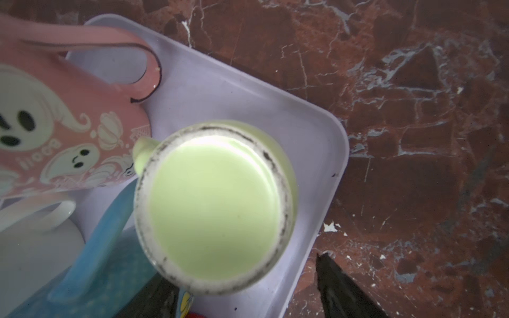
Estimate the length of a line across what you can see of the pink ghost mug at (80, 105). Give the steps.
True size ≈ 9.9 cm
Edge pixels: (80, 26), (80, 188)
Size in the image = 188 − 26 = 162 px
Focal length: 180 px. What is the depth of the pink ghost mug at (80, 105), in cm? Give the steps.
Depth = focal length × true size / size in the image = 180 × 9.9 / 162 = 11.0 cm
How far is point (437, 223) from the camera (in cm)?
16.0
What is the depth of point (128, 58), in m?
0.18
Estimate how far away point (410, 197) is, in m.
0.16
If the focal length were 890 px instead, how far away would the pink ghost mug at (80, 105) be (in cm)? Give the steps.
Depth = focal length × true size / size in the image = 890 × 9.9 / 162 = 54.4 cm
